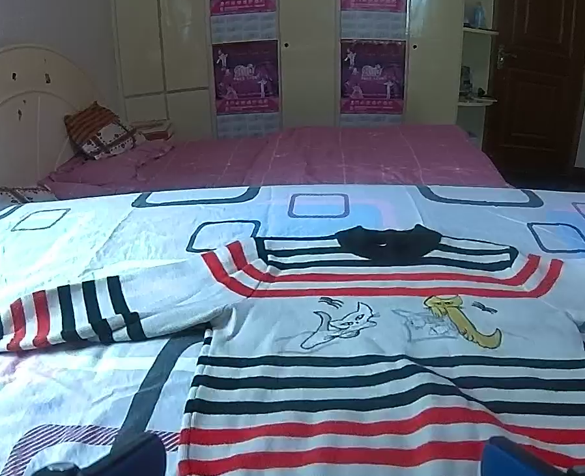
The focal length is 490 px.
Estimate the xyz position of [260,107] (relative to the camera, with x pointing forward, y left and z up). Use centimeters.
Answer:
(275.8, 18.9, 76.7)

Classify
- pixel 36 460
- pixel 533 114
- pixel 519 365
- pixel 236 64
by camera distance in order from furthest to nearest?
pixel 533 114 → pixel 236 64 → pixel 519 365 → pixel 36 460

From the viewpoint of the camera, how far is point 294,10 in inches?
98.73

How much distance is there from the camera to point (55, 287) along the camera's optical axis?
0.574 meters

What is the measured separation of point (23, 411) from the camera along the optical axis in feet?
1.314

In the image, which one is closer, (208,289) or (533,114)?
(208,289)

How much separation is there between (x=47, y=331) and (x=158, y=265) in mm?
194

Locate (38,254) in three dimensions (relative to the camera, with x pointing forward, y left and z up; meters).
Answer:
(0.718, 0.418, -0.012)

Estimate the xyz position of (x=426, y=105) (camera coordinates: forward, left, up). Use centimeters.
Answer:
(273.6, -77.3, 80.5)

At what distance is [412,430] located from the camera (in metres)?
0.361

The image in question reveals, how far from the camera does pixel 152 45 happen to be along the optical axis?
258.0 cm

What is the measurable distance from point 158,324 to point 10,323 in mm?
206

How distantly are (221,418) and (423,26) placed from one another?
8.732 feet

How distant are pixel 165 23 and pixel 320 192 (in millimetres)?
2156

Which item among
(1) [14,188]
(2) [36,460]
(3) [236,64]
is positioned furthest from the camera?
(3) [236,64]

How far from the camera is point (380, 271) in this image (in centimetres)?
61.4

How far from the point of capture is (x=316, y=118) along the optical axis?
278.9 cm

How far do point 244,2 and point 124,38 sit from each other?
71.7 centimetres

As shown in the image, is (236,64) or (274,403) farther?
(236,64)

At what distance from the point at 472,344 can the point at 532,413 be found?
0.361ft

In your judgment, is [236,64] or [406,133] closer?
[406,133]

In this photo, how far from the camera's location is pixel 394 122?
2779mm

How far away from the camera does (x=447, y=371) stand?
43.3 centimetres
